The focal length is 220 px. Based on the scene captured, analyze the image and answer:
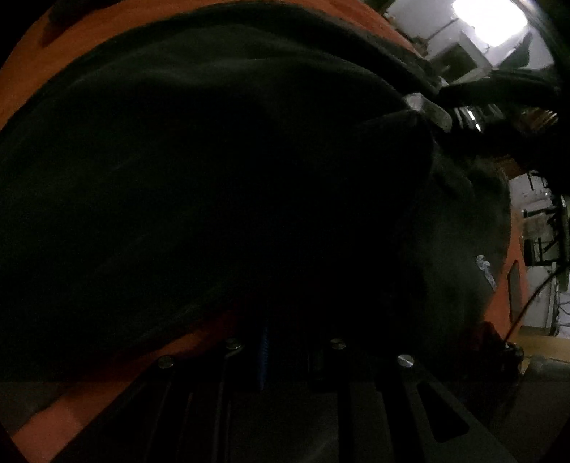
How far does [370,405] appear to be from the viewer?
0.137ft

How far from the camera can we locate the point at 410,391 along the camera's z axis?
4.5 centimetres

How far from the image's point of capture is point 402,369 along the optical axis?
0.181 feet

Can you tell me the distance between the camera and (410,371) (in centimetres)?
5.4

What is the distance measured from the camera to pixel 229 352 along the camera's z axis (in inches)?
2.76

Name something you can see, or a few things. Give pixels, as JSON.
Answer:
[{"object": "bright window", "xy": [487, 22]}]
